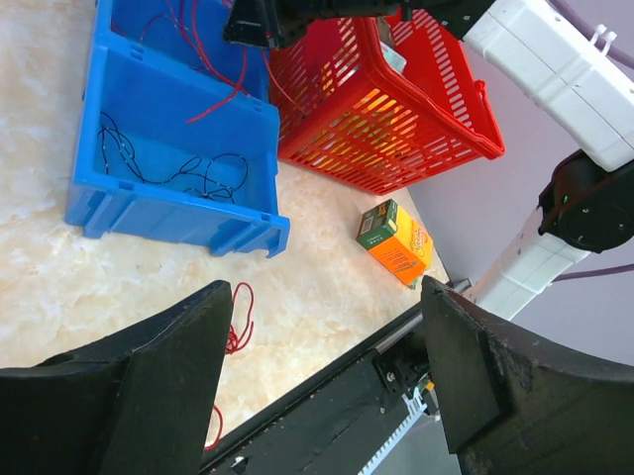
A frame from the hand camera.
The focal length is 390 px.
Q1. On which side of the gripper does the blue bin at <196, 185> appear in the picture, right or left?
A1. Left.

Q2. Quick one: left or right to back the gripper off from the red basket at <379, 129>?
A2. Left.

